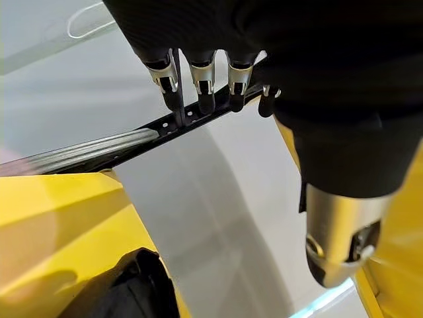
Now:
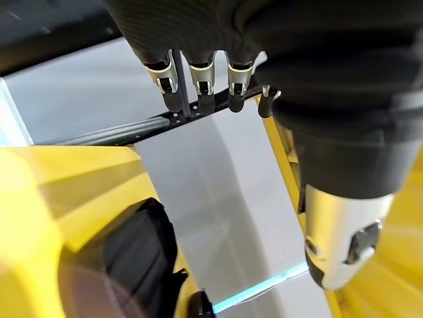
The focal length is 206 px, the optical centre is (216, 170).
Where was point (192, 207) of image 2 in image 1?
[194, 237]
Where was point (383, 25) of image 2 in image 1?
on the gripper
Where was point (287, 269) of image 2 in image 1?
[312, 300]
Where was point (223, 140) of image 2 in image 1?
[224, 154]
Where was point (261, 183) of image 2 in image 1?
[273, 201]
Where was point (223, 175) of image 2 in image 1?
[228, 196]
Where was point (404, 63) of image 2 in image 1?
on the gripper
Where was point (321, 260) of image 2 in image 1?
on the gripper
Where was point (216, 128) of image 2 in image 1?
[215, 141]
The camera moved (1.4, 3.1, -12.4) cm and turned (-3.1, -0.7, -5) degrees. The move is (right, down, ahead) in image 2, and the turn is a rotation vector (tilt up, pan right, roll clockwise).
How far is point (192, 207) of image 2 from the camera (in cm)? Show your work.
Same point in image 1: (194, 237)
Lens distortion: small
Corrected for the turn = (194, 237) rotated by (3.1, 0.7, 5) degrees = (192, 223)
Disparity in y = 223 - 207 = 16 px
Pixels from centre = 223 - 170 = 53 px
Depth = (focal length * move down - pixels from centre * move ahead) / disparity = (206 * 3.1 - 53 * (-12.4)) / 16 = (638.6 - (-657.2)) / 16 = 1295.8 / 16 = 81.0 cm
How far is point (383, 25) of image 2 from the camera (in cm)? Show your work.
Same point in image 1: it moves with the camera, so can't triangulate
Depth by eye ≈ 4.2 cm
